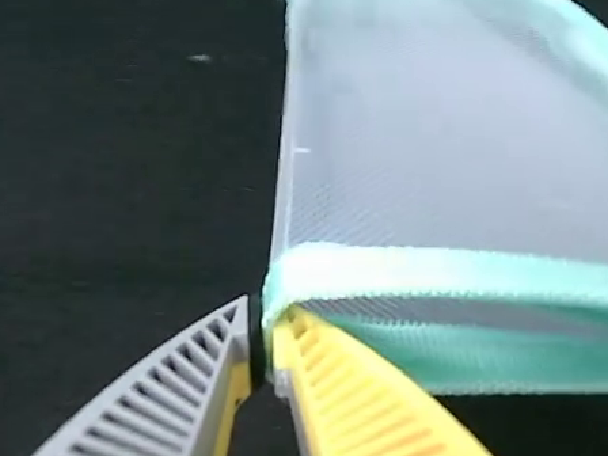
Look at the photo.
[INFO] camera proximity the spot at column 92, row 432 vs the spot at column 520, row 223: The spot at column 92, row 432.
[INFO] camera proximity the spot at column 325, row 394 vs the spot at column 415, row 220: The spot at column 325, row 394.
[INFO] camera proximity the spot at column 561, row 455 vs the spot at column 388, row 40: The spot at column 561, row 455.
